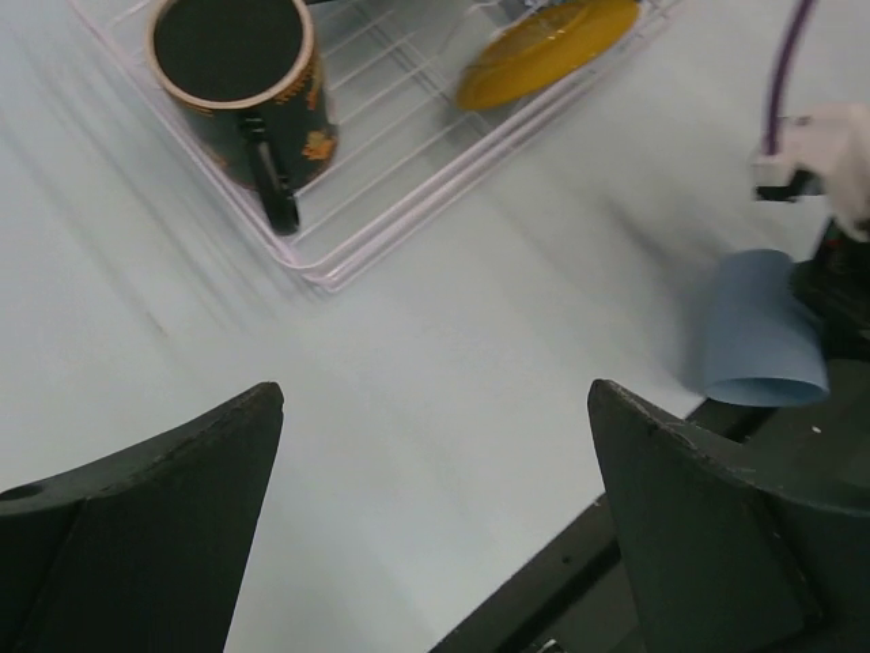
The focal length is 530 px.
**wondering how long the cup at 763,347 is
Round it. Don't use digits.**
twelve centimetres

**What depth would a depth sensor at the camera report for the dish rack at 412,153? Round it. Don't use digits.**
forty-five centimetres

